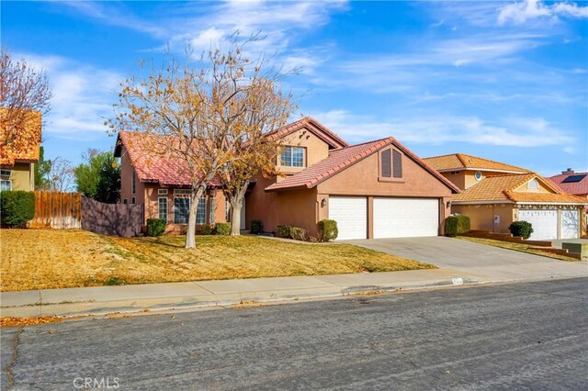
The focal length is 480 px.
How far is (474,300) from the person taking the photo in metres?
11.1

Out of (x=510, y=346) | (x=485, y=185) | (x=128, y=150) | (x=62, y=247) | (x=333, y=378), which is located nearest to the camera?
(x=333, y=378)

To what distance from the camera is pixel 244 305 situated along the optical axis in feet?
34.3

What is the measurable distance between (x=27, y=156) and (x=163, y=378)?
2294 cm

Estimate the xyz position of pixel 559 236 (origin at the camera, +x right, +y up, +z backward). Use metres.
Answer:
(19.01, -2.93, -34.09)

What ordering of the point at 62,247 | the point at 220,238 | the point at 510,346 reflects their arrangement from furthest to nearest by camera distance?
the point at 220,238, the point at 62,247, the point at 510,346

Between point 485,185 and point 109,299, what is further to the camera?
point 485,185

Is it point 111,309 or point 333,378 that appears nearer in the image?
point 333,378

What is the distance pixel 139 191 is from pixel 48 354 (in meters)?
23.0

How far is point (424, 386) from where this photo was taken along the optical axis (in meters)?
5.27

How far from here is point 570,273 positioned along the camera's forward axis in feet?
56.5

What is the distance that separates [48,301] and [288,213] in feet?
59.0

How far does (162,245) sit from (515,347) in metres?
15.3

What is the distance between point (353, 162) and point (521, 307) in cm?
1582

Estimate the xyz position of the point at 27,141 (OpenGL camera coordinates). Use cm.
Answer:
(-1153, 232, -2053)

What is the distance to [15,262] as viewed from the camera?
44.4ft

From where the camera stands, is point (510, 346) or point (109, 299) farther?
point (109, 299)

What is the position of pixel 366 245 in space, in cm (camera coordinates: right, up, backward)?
(341, -237, -2247)

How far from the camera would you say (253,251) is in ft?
60.8

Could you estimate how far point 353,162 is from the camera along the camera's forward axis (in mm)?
25297

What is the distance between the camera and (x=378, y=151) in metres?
26.5

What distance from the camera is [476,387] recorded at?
5.26 m

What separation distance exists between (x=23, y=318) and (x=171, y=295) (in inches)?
116
